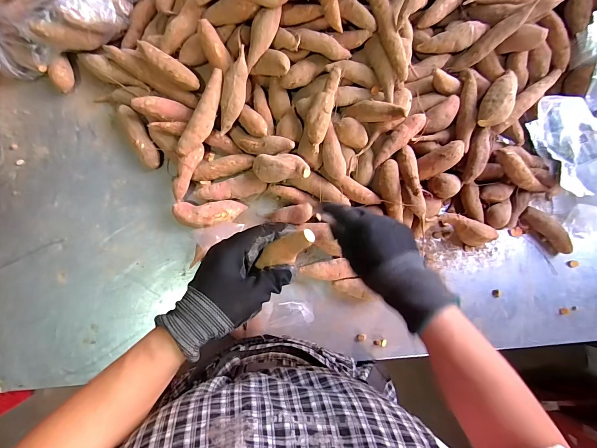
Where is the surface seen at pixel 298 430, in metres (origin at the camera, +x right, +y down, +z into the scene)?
(0.000, 0.167, 0.256)

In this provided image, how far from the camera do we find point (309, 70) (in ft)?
1.744

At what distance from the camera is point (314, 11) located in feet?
1.627

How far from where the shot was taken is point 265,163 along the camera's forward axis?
0.501 m

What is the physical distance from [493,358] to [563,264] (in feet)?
1.329

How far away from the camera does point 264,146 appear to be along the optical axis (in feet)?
1.724

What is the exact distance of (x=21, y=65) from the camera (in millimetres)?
527

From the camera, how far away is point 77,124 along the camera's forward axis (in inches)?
21.67

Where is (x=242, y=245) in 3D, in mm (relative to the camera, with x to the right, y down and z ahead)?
(-53, 20, 298)

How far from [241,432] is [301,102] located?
1.516 ft

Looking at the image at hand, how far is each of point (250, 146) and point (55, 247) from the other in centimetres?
36.3

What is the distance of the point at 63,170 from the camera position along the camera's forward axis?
54.0cm

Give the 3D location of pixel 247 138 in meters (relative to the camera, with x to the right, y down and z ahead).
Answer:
(-0.088, -0.146, 0.539)

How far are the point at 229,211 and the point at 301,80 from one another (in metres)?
0.250

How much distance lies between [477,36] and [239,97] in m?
0.421

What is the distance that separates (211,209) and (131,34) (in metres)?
0.344

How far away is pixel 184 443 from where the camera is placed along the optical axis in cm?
23.8

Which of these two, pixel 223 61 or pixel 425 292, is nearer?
pixel 425 292

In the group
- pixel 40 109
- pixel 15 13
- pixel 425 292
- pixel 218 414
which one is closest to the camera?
pixel 218 414

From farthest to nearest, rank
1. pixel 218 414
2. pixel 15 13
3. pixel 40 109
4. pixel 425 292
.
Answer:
1. pixel 40 109
2. pixel 15 13
3. pixel 425 292
4. pixel 218 414

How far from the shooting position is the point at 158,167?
551 millimetres

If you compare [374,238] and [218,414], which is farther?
[374,238]

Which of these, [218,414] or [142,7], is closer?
[218,414]
